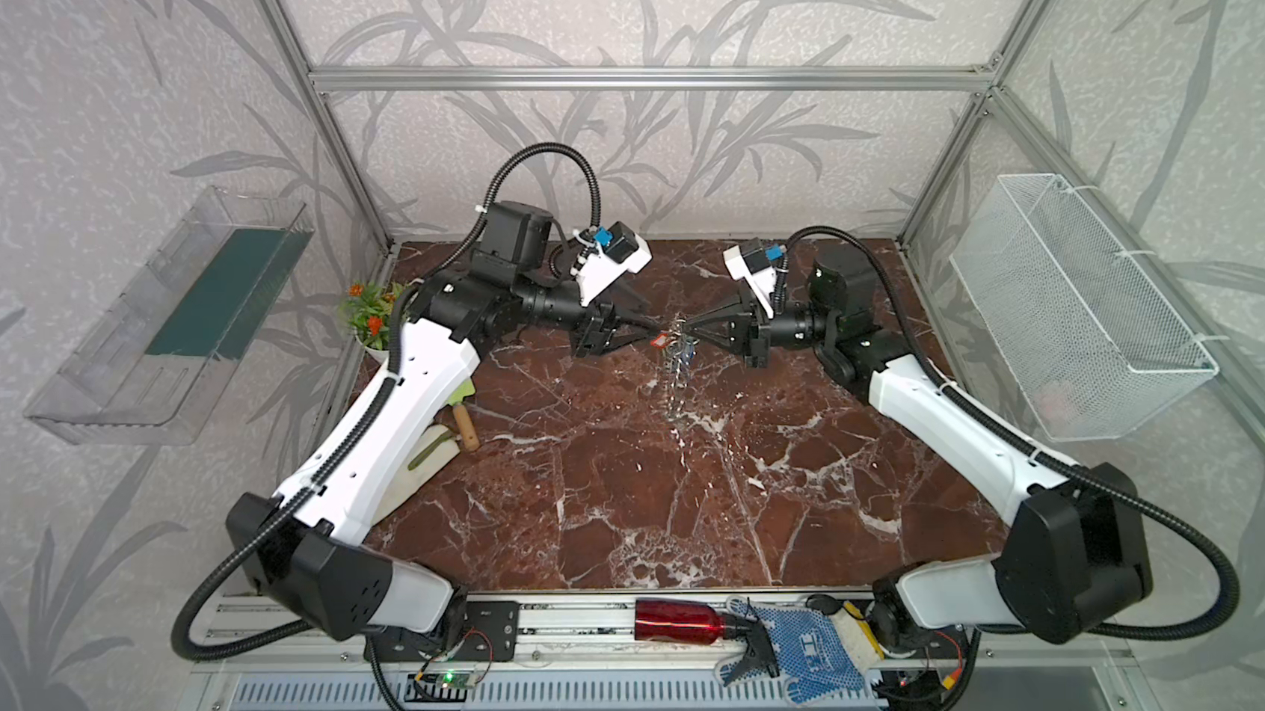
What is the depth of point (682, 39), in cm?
94.8
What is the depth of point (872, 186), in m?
1.198
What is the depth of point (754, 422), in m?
0.961
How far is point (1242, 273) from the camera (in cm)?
60.7
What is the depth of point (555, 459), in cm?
91.1
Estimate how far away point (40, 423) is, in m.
0.535
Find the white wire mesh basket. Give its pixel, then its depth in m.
(1089, 359), 0.780 m
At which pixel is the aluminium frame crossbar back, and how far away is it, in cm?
(930, 78), 97.7 cm
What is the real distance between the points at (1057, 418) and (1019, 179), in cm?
34.5
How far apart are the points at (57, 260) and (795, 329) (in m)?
0.796
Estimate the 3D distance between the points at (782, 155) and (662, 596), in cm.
83.5
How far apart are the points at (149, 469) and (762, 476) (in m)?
0.838
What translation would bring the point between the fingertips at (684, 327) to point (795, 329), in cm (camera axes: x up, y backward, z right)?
0.0, 4.0, 13.0
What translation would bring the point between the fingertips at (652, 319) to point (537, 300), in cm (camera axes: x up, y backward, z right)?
2.5, 7.9, -12.7
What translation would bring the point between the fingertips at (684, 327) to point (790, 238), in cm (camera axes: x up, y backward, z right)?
11.1, 3.4, 12.6
